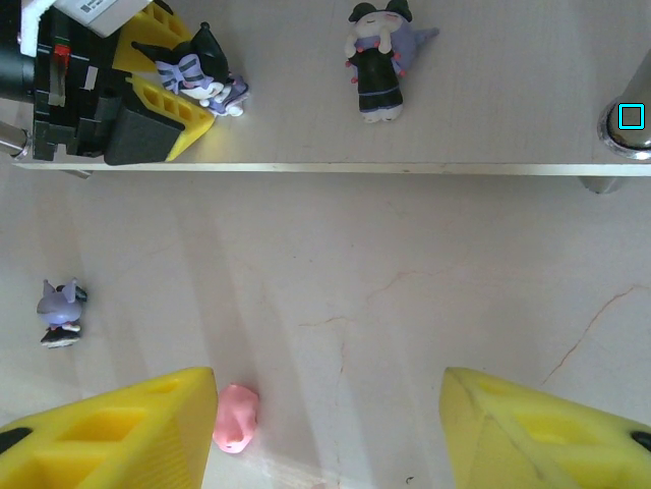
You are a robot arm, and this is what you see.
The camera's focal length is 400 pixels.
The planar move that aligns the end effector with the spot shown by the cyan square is 120 mm right and 47 mm up.
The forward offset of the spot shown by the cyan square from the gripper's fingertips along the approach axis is 96 mm.
